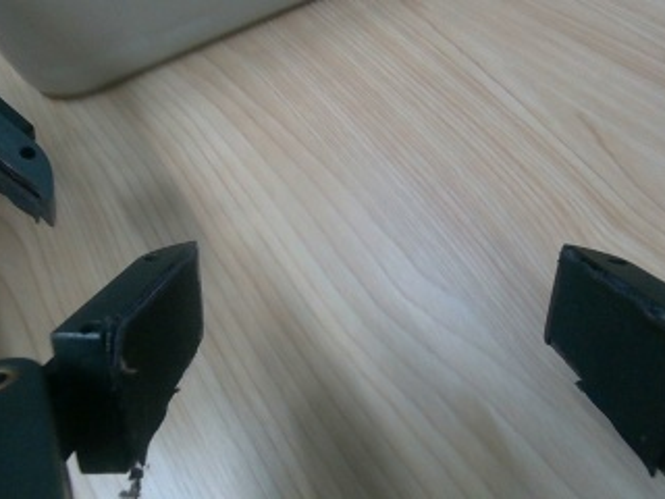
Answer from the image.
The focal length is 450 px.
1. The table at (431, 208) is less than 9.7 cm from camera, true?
No.
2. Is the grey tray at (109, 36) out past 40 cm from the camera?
No.
